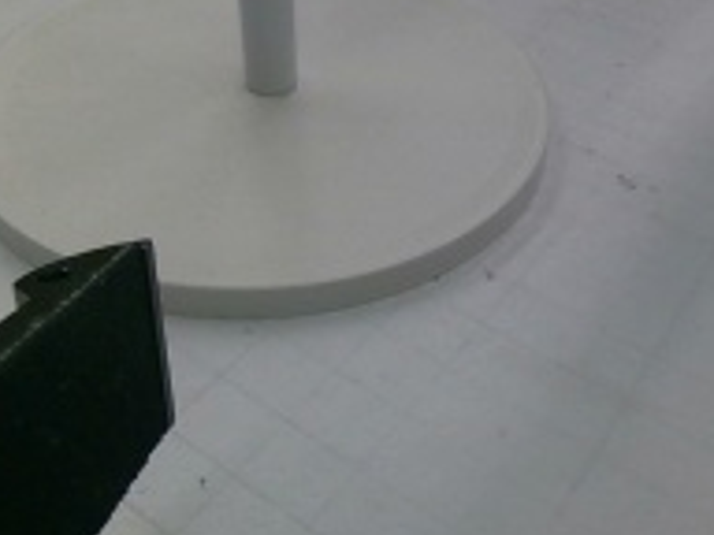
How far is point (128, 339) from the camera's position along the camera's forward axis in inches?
3.55

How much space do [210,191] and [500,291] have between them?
9.5 cm

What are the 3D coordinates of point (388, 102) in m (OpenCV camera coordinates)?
(0.012, -0.061, 0.297)

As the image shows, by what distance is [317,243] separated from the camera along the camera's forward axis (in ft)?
0.791

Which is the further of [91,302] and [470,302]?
[470,302]

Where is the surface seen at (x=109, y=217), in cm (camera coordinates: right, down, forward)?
(-7.1, -1.5, 24.8)

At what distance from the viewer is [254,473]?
0.197 m

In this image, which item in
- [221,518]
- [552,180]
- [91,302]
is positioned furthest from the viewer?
[552,180]

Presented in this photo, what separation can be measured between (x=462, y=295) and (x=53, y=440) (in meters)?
0.174

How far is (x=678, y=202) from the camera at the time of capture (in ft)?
0.907

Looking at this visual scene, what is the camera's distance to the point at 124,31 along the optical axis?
327 mm

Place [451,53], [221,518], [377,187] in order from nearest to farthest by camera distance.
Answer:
[221,518]
[377,187]
[451,53]

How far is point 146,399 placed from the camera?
0.309 feet

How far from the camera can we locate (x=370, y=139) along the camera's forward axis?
28.0cm

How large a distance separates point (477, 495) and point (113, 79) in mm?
202

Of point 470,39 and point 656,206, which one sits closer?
point 656,206

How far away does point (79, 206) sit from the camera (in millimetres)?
251

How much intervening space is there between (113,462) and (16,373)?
0.018 meters

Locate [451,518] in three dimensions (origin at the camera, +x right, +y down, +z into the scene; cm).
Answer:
(2.2, 5.8, 18.7)

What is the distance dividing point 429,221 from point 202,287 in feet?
0.231

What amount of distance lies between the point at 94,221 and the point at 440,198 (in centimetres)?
10.3

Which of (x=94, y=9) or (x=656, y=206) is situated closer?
(x=656, y=206)

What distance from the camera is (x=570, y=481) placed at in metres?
0.194
